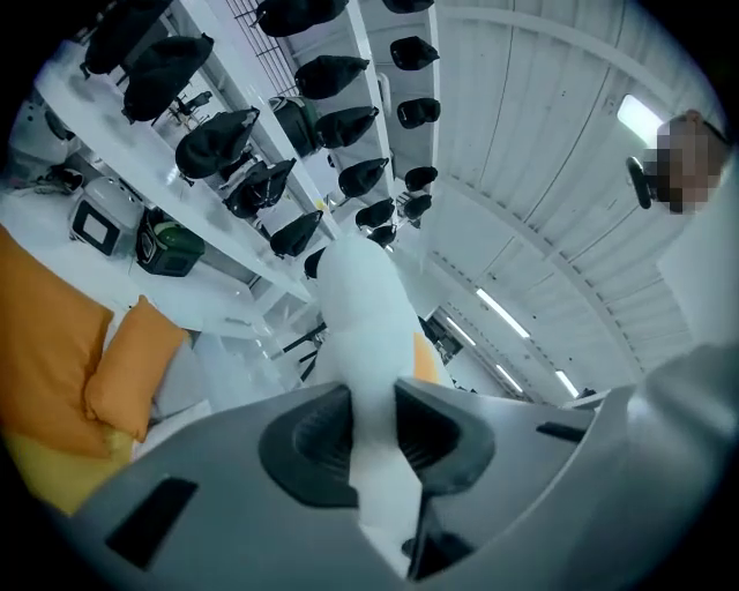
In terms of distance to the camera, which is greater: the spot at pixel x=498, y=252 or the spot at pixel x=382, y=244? the spot at pixel x=498, y=252
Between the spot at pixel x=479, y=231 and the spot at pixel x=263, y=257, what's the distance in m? about 2.81 m
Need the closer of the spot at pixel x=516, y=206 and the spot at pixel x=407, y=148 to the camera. the spot at pixel x=407, y=148
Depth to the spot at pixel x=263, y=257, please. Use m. about 0.80 m
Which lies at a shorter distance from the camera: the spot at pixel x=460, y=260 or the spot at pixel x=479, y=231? the spot at pixel x=479, y=231
